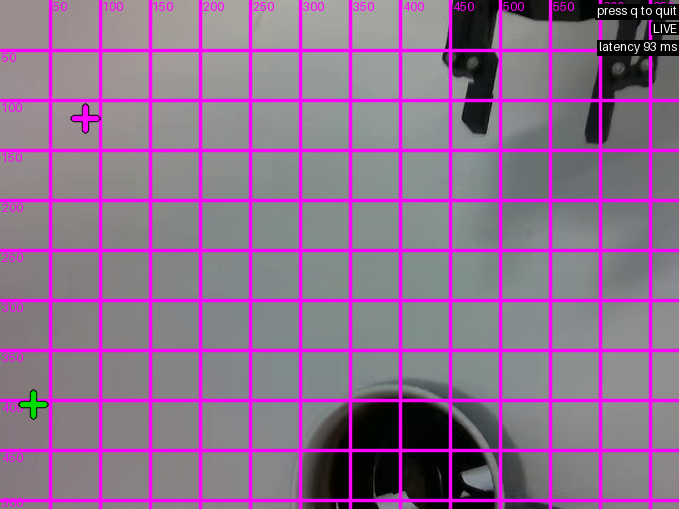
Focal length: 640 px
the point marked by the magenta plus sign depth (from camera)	44 cm
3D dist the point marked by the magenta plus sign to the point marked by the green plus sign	19 cm
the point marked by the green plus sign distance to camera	39 cm
